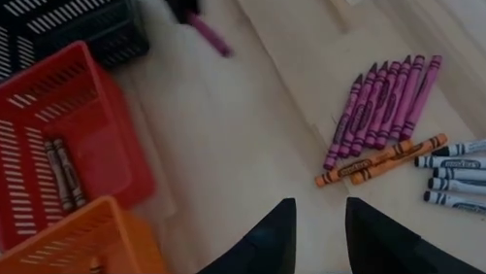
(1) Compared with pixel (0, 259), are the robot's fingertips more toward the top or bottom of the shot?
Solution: The robot's fingertips are closer to the top edge than pixel (0, 259).
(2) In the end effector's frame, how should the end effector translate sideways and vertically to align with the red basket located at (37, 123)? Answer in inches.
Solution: Move the gripper 10 inches left and 1 inch down.
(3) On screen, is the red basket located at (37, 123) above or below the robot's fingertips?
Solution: The red basket located at (37, 123) appears above the robot's fingertips in the picture.
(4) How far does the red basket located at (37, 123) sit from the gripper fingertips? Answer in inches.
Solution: Close to 13 inches.
